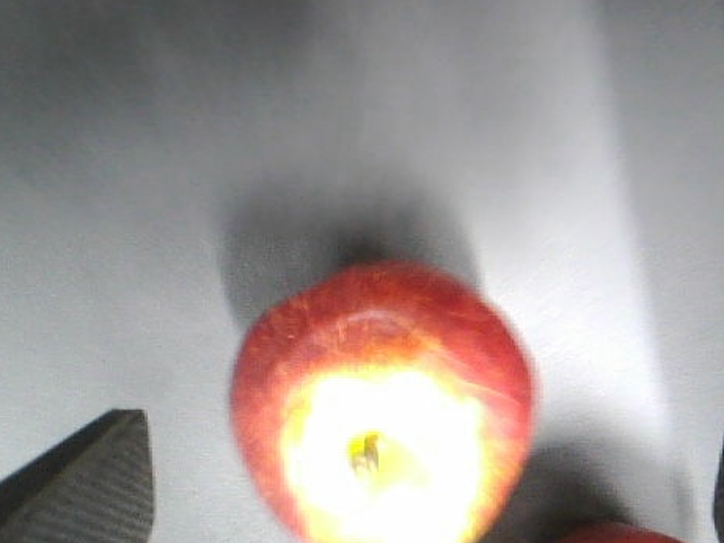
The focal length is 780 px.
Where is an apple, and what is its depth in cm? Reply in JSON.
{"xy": [383, 383], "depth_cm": 15.5}
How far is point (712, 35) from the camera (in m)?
0.222
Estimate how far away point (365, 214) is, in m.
0.227
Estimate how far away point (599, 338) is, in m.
0.236
